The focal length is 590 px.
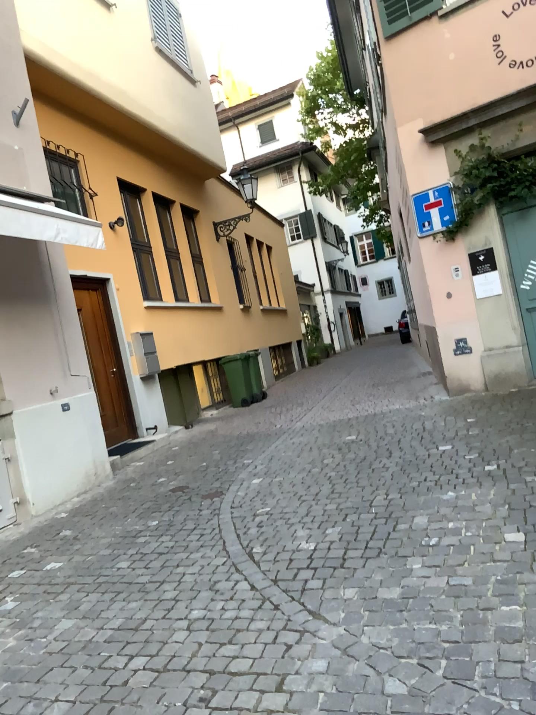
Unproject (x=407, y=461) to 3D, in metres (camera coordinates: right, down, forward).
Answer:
(1.17, 0.92, 4.93)

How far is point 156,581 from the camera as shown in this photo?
137 inches

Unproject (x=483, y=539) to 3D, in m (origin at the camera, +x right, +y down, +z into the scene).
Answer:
(1.16, 1.01, 3.18)

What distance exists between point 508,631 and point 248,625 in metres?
1.13

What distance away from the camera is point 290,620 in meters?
2.76

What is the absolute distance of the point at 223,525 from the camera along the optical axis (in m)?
4.28

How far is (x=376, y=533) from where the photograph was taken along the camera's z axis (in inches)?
140

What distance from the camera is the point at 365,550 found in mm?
3357

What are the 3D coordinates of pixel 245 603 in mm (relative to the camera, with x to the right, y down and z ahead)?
(-106, 1281, 3006)

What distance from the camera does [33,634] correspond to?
119 inches

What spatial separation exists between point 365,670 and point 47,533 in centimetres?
326

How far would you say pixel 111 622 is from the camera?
9.90 ft

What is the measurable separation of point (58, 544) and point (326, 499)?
2.01 metres

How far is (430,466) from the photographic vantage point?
4.65 meters

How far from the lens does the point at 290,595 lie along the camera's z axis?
3.01 metres
